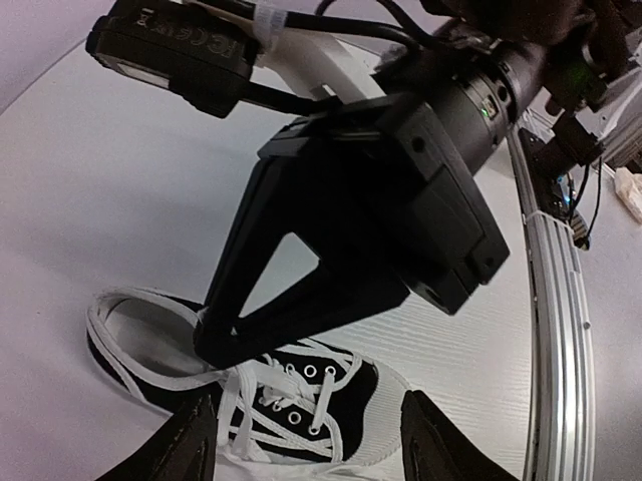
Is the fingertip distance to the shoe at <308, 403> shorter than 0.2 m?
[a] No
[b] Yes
[b]
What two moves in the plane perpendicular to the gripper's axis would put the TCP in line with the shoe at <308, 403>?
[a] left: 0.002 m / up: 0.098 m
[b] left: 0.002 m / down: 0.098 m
[b]
